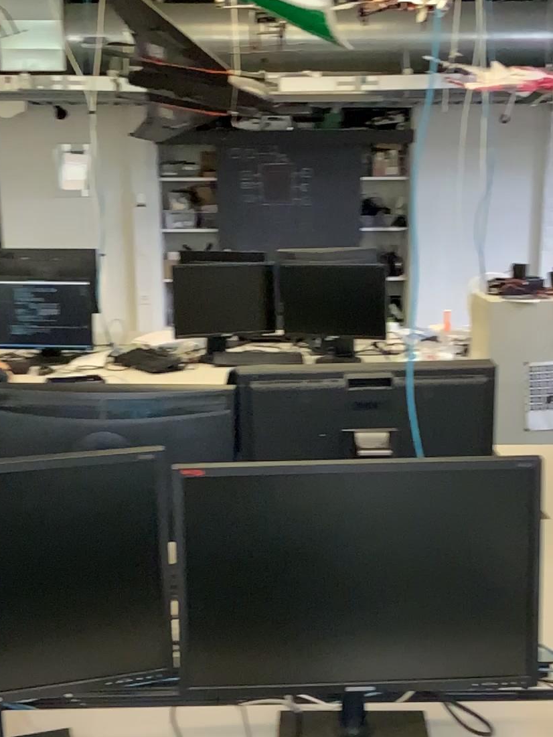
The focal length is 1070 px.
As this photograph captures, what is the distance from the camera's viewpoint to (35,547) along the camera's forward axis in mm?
1543

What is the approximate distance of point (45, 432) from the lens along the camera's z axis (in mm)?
2267

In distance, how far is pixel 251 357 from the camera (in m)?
2.33

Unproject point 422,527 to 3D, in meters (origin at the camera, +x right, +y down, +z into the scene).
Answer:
(0.22, 0.24, 1.60)

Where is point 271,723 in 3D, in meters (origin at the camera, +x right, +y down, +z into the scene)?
(-0.01, 0.59, 1.74)

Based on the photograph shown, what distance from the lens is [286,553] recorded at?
159cm

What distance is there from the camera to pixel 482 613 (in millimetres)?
1608

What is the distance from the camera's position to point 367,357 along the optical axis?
7.66 ft

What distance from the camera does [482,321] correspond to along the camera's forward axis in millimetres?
4607

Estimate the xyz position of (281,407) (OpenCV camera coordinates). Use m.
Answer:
(0.01, 0.08, 2.22)

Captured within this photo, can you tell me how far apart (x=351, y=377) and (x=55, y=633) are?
90 cm

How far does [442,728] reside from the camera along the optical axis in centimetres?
173

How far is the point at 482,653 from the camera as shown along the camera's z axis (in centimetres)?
161
